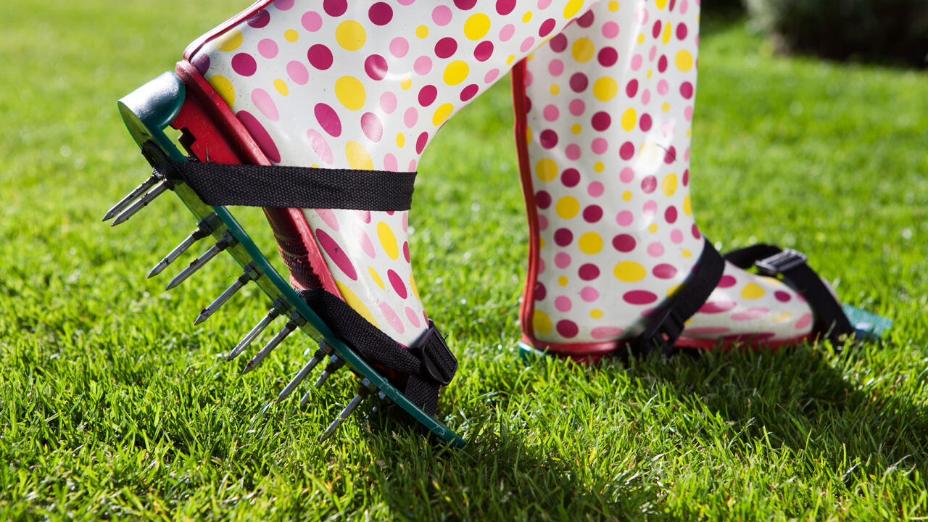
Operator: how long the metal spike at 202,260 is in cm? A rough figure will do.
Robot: Probably 5cm.
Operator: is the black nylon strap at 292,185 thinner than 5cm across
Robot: Yep
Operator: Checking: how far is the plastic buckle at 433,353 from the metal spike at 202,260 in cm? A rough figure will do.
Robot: It's about 16cm.
